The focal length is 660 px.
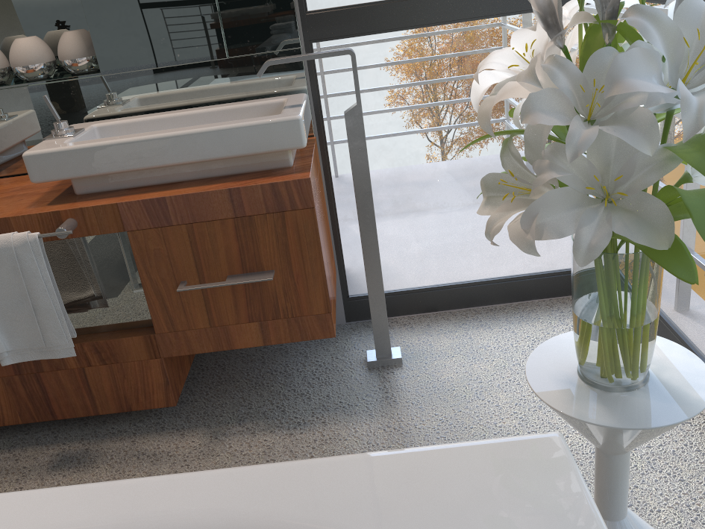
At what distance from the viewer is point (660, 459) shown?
163cm

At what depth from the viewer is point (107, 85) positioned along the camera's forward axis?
2.05 meters

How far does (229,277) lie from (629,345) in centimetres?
107

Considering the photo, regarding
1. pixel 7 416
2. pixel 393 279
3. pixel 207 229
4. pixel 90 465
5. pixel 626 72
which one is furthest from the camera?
pixel 393 279

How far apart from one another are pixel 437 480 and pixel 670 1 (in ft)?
2.49

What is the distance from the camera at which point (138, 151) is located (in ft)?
5.67

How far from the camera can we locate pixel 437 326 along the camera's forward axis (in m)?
2.33

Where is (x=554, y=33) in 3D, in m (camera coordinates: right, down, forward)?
(0.28, -0.32, 0.90)

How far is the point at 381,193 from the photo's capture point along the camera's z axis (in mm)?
7562

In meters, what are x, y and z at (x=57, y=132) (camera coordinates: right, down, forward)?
(-0.83, -0.37, 1.85)

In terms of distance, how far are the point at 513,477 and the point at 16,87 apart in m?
1.89

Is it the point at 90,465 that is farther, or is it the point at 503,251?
the point at 503,251

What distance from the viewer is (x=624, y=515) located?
1276 millimetres

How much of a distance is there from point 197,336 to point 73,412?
0.48 metres

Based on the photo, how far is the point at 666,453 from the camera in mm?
1641

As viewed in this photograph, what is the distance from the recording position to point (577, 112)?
3.20 ft

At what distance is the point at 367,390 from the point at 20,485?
1.01 meters

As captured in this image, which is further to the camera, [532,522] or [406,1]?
[406,1]

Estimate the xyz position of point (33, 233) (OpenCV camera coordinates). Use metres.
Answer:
(-0.81, -0.08, 1.67)

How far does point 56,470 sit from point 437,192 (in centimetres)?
618

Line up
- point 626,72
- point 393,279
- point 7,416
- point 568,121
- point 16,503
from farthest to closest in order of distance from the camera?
point 393,279, point 7,416, point 16,503, point 568,121, point 626,72

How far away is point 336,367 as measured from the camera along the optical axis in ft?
7.13

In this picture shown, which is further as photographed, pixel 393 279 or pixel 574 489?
pixel 393 279
